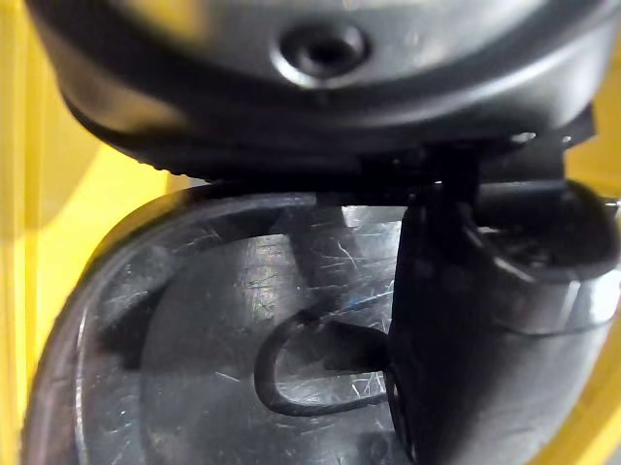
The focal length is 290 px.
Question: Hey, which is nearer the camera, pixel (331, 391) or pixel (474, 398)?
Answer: pixel (474, 398)

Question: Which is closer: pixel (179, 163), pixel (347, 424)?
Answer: pixel (179, 163)

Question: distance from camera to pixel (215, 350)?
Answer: 9.5cm

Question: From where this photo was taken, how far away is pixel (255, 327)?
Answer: 9.6cm

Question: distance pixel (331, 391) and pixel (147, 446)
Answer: 6.2cm

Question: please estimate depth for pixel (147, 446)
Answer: 9.2cm

